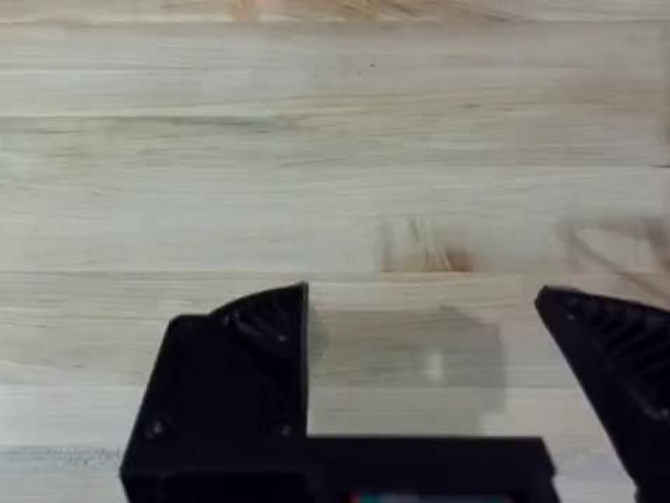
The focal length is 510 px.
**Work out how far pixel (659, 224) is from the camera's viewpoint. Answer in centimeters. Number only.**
43.5

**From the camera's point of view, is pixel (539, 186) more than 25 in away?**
No.

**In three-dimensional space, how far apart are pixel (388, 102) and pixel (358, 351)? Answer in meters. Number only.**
0.216

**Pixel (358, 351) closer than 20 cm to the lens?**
No.

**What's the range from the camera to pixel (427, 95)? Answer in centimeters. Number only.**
45.1

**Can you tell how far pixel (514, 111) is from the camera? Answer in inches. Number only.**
17.7

